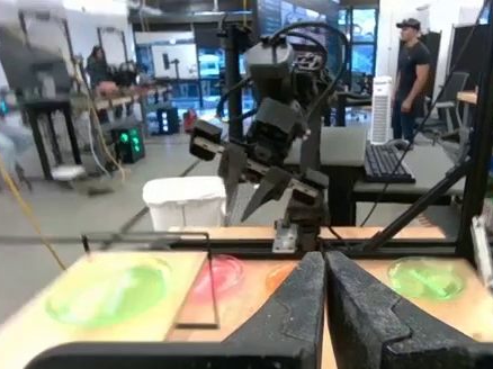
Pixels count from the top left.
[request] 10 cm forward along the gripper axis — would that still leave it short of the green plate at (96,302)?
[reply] yep
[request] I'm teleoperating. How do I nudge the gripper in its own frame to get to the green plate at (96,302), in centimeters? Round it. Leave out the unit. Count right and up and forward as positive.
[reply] (-26, -22, 29)
